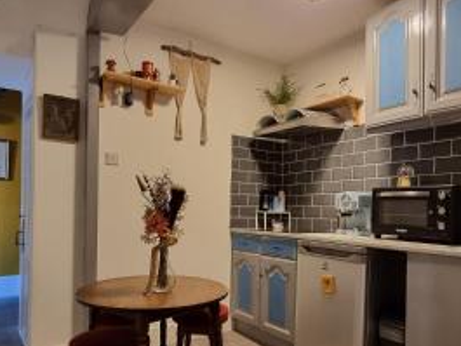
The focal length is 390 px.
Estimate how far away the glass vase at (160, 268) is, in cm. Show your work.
Edge pixels: (165, 242), (157, 293)
True span ≈ 25.3 cm
Span in the image = √((165 − 157)² + (293 − 242)²) = 52 px
Distance from the camera = focal length × true span ÷ span in the image = 390 × 25.3 ÷ 52 = 189.8 cm
